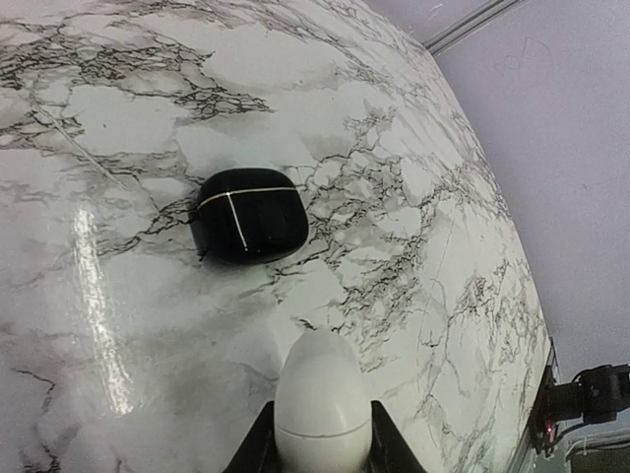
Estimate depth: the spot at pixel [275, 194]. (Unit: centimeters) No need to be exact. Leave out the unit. 15
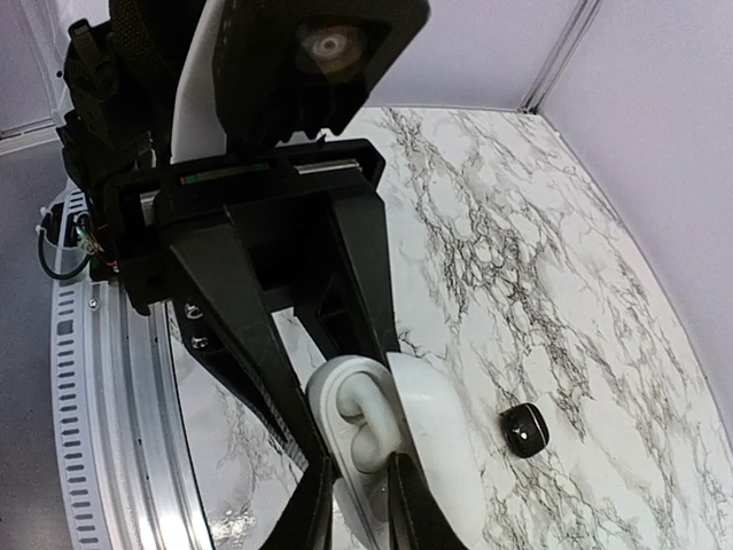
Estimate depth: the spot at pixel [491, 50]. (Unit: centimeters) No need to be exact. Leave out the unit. 62
